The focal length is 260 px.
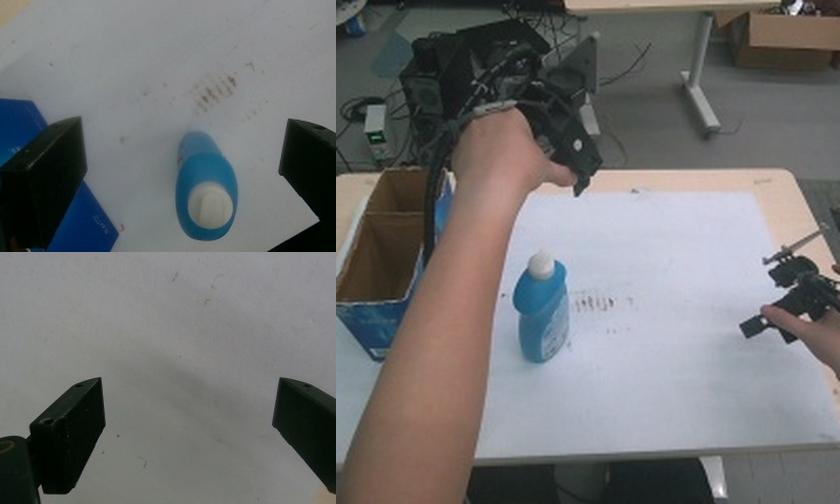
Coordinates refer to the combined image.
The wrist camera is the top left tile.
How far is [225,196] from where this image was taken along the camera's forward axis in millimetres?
183

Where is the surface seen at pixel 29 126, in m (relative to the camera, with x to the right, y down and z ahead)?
(-0.186, 0.000, 0.334)

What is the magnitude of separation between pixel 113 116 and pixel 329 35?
0.324 m

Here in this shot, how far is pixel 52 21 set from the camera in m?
0.369

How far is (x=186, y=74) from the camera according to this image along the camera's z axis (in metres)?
0.367

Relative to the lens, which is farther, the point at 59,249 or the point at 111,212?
the point at 111,212

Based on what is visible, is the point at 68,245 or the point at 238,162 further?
the point at 238,162

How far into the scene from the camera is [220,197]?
0.182m

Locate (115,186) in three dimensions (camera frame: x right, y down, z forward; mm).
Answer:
(-80, 92, 384)

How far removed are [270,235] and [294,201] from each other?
6.1cm

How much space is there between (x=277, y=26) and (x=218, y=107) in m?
0.138

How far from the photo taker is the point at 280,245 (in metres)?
0.381

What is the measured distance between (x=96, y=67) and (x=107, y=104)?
5.8cm

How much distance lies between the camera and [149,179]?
38.1 cm

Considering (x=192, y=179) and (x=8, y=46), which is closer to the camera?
(x=192, y=179)

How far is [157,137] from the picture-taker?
0.376m

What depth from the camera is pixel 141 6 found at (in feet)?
1.187
